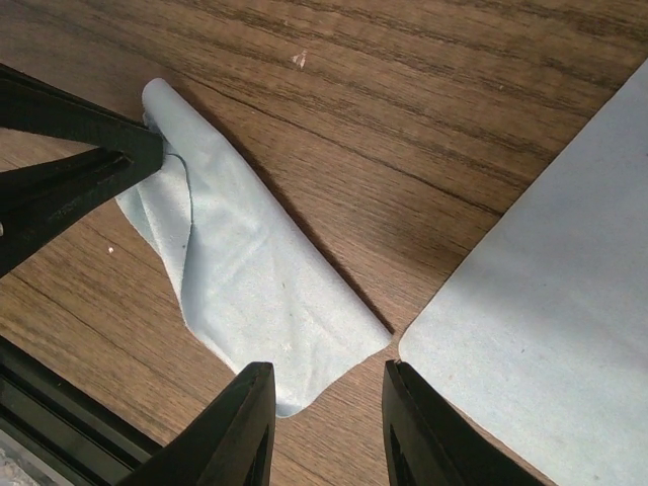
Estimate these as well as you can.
Measured from the camera, the spot at (206, 404) is 7 inches away.
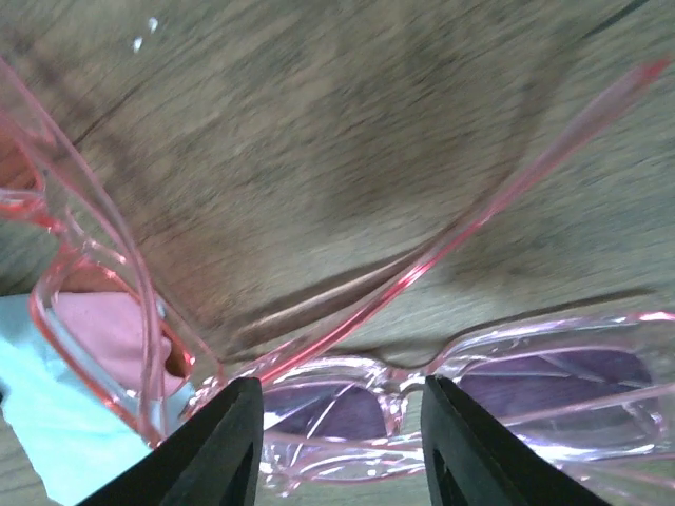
Measured from the camera, the spot at (508, 229) is 4 inches away.
